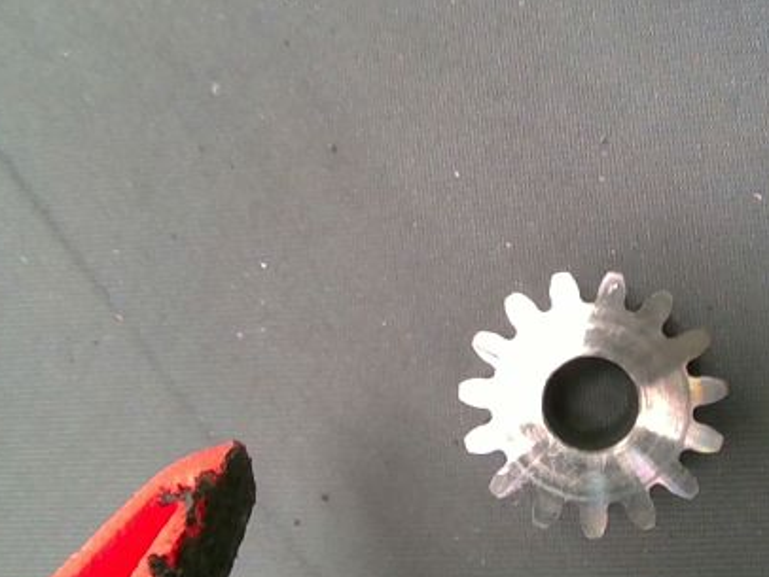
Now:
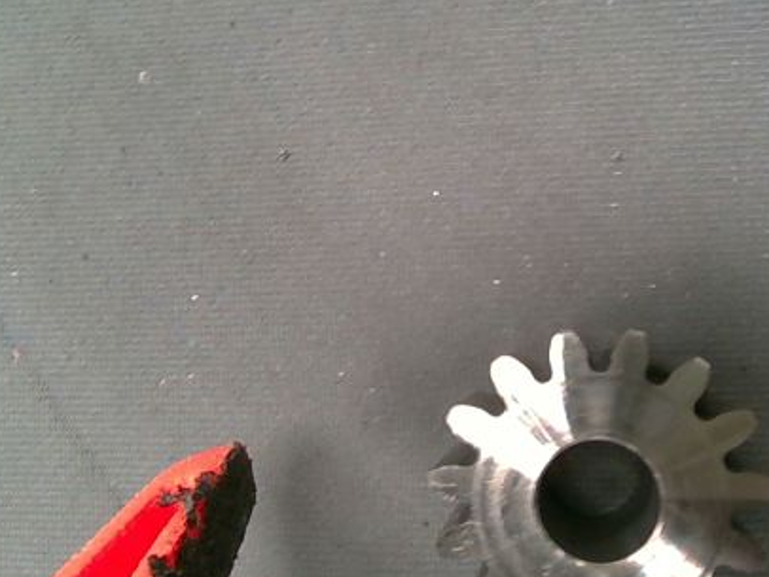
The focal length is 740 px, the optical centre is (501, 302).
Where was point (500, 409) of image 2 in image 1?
[512, 334]
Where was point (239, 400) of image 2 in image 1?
[302, 347]
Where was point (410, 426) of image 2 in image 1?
[441, 364]
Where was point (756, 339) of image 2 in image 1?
[720, 284]
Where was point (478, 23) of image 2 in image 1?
[487, 35]
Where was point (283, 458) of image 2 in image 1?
[339, 393]
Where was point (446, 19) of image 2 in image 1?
[460, 33]
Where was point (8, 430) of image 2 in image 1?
[115, 379]
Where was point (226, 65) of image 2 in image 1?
[283, 76]
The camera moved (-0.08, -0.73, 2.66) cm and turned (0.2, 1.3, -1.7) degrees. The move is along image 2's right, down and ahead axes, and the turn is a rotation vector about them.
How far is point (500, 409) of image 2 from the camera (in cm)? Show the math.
Same point in image 1: (512, 334)
Lens distortion: small
Corrected for the turn = (512, 334) rotated by (-0.2, -1.3, 1.7) degrees = (494, 337)
Disparity in y = 337 - 409 = -72 px
Pixels from centre = 337 - 302 = 35 px
Depth = (focal length · move down - pixels from centre · move ahead) / disparity = (740 · (-0.73) - 35 · 2.66) / (-72) = (-540.2 - 93.1) / (-72) = -633.3 / (-72) = 8.8 cm
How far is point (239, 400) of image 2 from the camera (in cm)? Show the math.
Same point in image 1: (302, 347)
Lens distortion: small
Corrected for the turn = (302, 347) rotated by (-0.2, -1.3, 1.7) degrees = (283, 344)
Disparity in y = 344 - 400 = -56 px
Pixels from centre = 344 - 302 = 42 px
Depth = (focal length · move down - pixels from centre · move ahead) / disparity = (740 · (-0.73) - 42 · 2.66) / (-56) = (-540.2 - 111.72) / (-56) = -651.92 / (-56) = 11.6 cm
